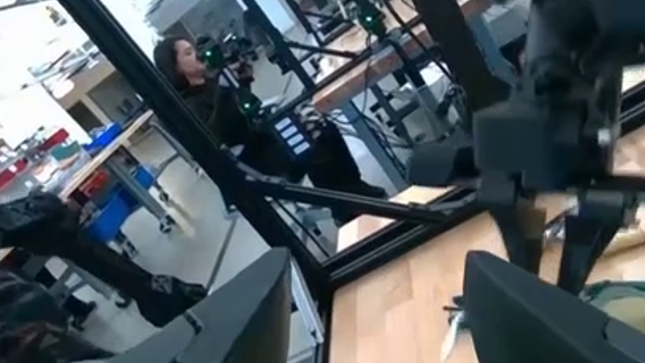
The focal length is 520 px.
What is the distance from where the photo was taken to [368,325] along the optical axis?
716 millimetres

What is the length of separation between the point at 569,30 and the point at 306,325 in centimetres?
60.7

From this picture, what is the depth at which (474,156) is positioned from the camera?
30.2 centimetres

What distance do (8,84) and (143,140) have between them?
52.03 inches

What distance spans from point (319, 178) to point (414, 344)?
1.66m

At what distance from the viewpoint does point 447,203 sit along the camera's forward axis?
78.4 cm

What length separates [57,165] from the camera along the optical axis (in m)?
5.06

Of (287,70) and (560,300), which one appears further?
(287,70)

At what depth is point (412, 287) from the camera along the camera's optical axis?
2.367 feet

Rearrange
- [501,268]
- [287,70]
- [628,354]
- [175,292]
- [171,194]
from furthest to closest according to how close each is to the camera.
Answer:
[171,194] → [287,70] → [175,292] → [501,268] → [628,354]

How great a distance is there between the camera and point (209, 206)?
500.6 cm

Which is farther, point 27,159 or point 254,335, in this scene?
point 27,159

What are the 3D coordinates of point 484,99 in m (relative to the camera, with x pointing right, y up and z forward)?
(0.208, 0.106, 0.654)

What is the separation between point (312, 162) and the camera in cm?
222.1

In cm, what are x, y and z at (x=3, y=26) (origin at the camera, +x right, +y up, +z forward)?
(-303.4, 147.9, 494.7)

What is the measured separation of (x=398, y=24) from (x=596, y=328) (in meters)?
2.06

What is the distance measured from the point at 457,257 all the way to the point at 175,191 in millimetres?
5180

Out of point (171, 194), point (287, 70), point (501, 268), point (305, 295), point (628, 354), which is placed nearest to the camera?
point (628, 354)

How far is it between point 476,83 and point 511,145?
15.13 inches

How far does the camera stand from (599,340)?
0.07m

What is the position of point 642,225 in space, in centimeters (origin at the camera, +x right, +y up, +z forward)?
(34.6, -4.8, 54.2)

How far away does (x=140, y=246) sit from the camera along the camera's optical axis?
5.19 m

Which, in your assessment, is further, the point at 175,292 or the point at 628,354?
the point at 175,292
